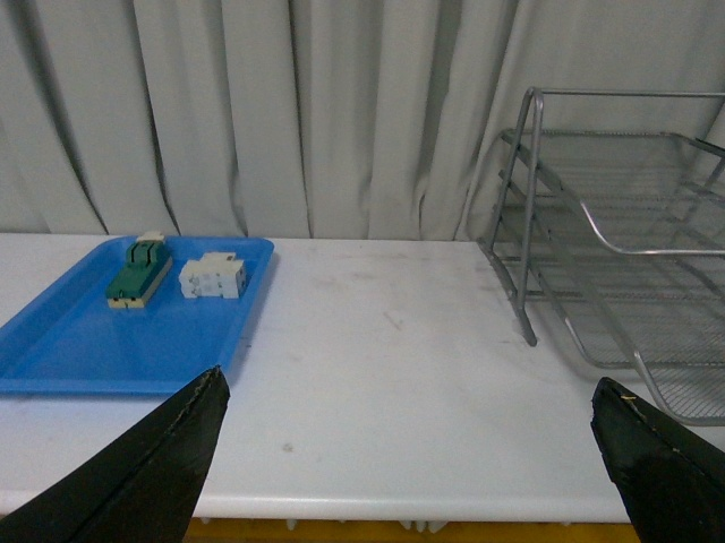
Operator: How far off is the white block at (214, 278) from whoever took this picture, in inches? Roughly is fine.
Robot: 23 in.
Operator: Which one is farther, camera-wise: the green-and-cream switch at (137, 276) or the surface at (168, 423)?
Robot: The green-and-cream switch at (137, 276).
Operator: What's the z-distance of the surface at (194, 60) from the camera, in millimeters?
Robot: 583 mm.
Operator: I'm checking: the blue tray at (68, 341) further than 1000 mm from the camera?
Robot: No.
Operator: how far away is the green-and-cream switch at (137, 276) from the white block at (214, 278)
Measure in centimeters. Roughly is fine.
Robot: 11 cm.
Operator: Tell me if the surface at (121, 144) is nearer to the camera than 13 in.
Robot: No.
